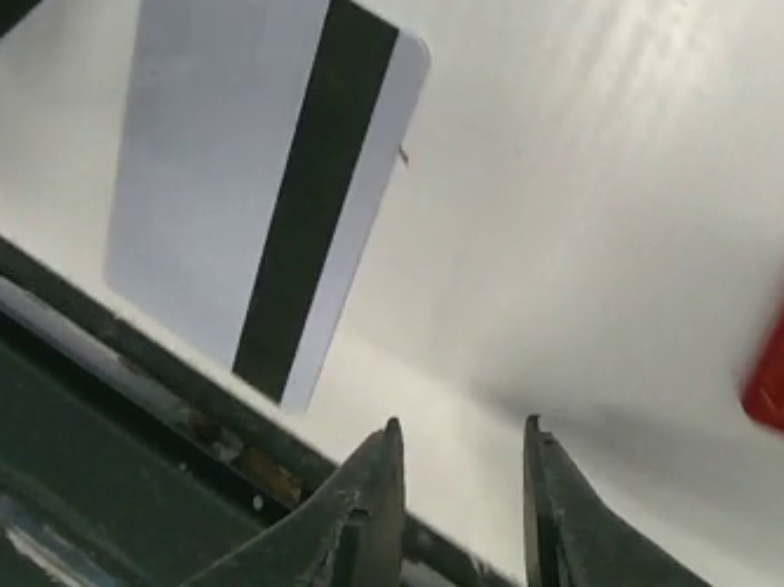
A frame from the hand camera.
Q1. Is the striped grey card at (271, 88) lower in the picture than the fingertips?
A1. Nope.

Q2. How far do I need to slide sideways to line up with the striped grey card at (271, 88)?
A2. Left: 3.2 centimeters.

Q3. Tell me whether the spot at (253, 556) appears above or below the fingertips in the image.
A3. Below.

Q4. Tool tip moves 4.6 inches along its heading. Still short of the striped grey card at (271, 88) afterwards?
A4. Nope.

